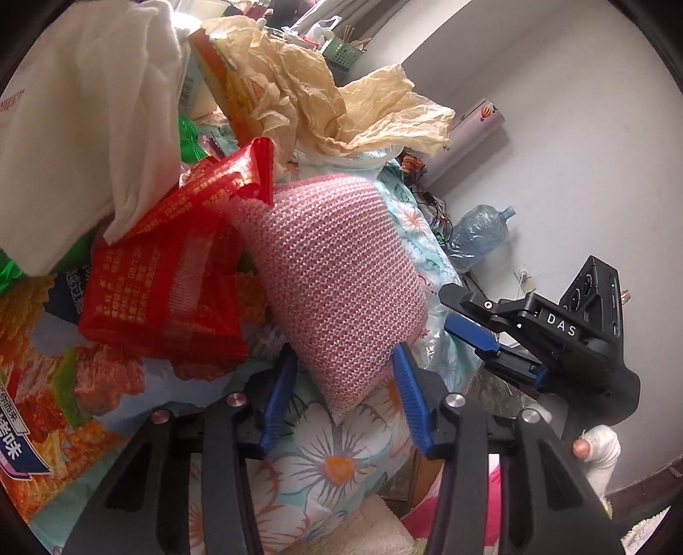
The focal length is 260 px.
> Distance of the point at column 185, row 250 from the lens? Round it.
9 cm
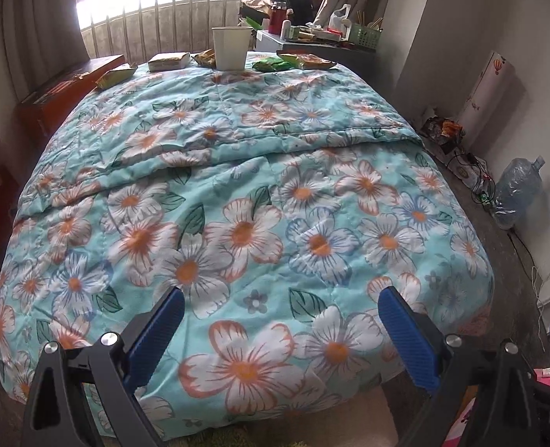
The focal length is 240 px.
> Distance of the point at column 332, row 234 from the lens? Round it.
21 cm
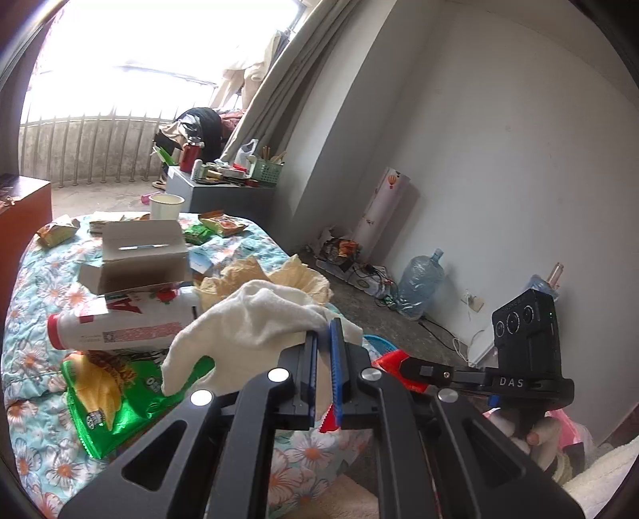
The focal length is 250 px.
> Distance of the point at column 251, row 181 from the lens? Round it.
130 cm
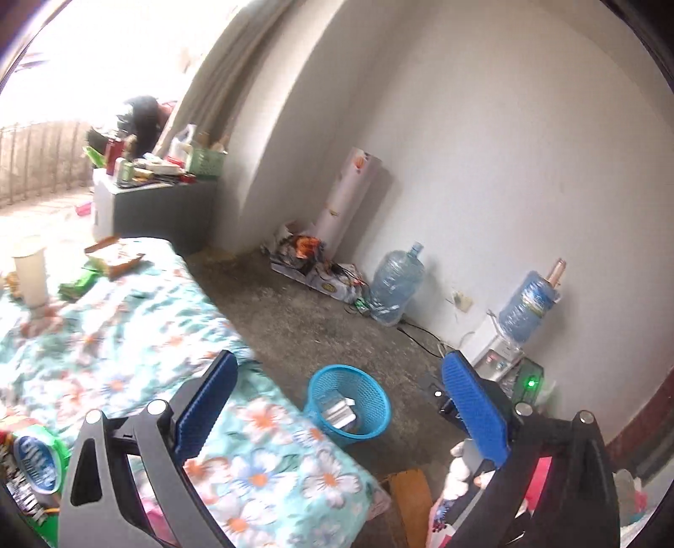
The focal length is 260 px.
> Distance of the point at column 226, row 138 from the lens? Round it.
111 cm
